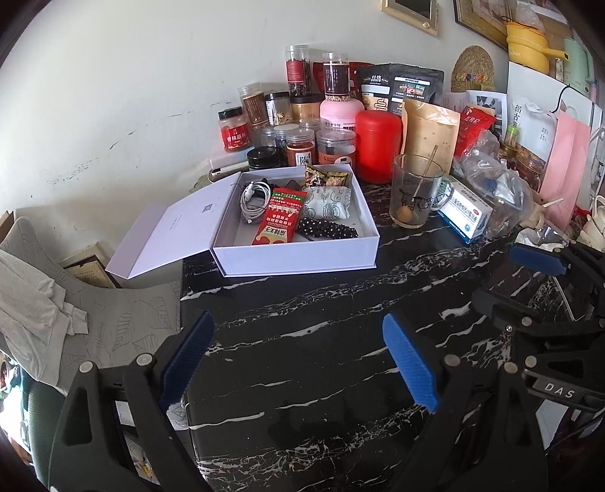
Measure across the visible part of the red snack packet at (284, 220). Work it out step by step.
Physical span ≈ 5.6 cm
Edge pixels: (265, 213), (296, 225)
Span in the image = √((296 − 265)² + (225 − 213)²) = 33 px
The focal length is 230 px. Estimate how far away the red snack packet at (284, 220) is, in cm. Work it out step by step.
Depth = focal length × physical span ÷ span in the image = 230 × 5.6 ÷ 33 = 39.0 cm
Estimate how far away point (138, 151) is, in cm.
49.0
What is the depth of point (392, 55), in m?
0.484
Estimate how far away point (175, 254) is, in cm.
32.5
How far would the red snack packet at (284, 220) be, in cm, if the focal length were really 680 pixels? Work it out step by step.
Depth = focal length × physical span ÷ span in the image = 680 × 5.6 ÷ 33 = 115.4 cm
